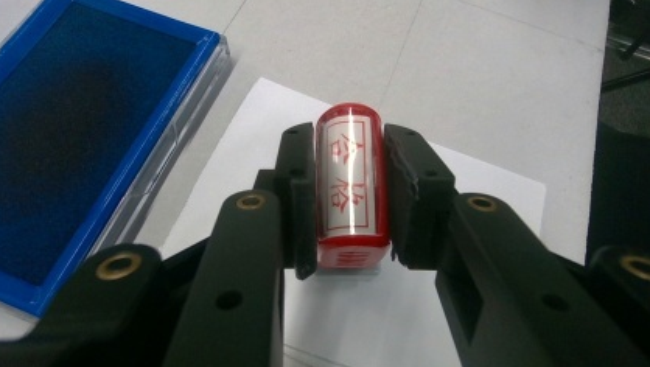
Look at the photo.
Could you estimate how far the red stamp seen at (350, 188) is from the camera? 101 millimetres
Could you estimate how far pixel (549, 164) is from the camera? 165 millimetres
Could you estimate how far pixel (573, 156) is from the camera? 167 millimetres
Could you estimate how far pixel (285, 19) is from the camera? 185 millimetres
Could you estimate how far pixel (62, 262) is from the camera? 119 millimetres
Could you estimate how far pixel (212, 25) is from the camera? 179 millimetres
